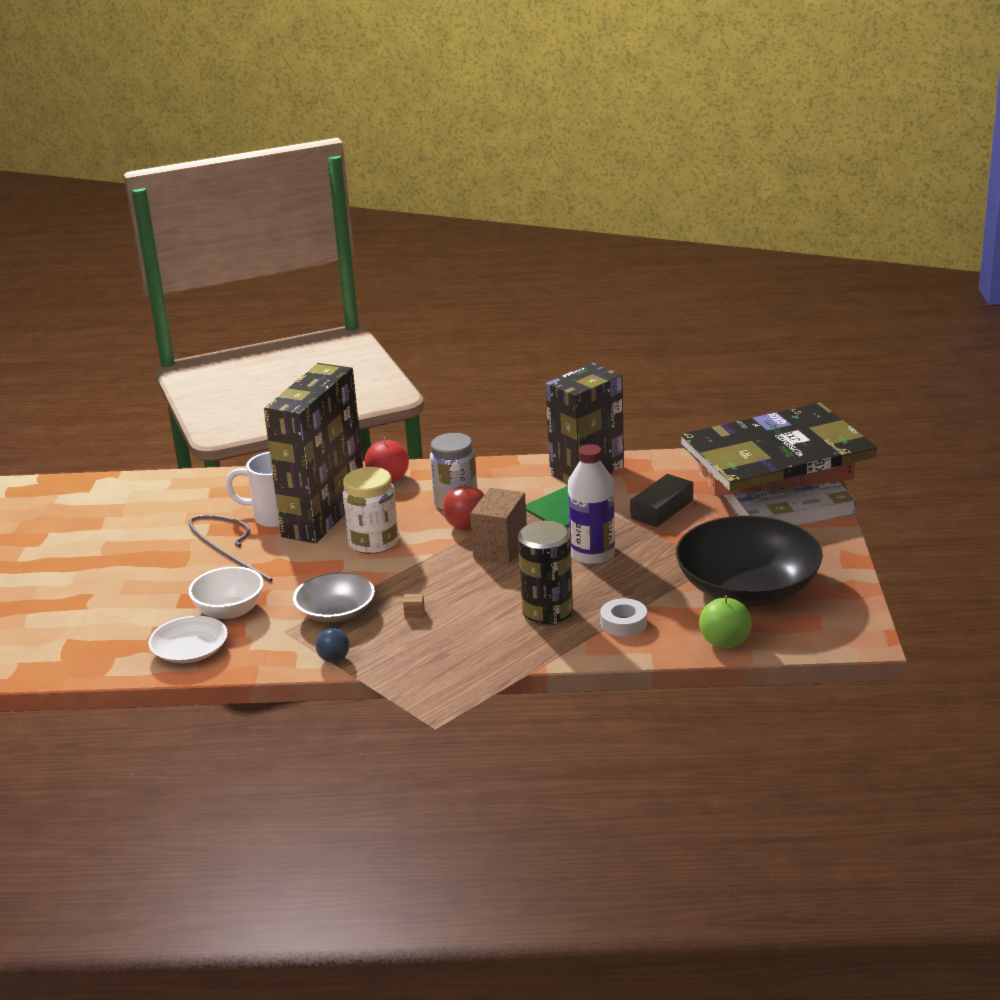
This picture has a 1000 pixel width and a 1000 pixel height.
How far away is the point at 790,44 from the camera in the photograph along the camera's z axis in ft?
15.027

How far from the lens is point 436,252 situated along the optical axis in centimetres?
502.1

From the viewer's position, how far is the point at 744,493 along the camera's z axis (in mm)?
2356

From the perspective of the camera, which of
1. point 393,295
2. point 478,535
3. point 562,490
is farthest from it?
point 393,295

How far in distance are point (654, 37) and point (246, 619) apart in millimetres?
3042

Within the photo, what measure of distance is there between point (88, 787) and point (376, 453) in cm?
87.7

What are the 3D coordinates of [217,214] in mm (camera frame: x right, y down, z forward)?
(-541, -547, 3183)

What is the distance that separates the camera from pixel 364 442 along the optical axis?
11.505 feet

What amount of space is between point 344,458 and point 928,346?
2311mm

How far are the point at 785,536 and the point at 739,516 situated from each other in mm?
67

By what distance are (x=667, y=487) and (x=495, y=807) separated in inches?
27.80

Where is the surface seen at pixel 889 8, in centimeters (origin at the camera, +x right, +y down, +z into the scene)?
(103.7, -130.9, 442.6)

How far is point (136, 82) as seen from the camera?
554.1 centimetres

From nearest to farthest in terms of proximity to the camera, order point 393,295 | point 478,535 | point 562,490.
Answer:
point 478,535
point 562,490
point 393,295

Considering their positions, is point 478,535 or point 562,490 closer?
point 478,535

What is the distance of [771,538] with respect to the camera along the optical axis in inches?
87.98

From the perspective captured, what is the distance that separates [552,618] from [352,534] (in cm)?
34.1

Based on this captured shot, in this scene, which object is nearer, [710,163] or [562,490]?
[562,490]

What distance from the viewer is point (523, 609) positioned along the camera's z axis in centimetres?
214.3

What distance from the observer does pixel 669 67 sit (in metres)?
4.754

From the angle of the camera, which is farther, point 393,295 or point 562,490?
point 393,295

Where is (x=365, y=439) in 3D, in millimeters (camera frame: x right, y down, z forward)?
(-284, -128, 3504)

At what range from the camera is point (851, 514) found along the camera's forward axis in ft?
7.660
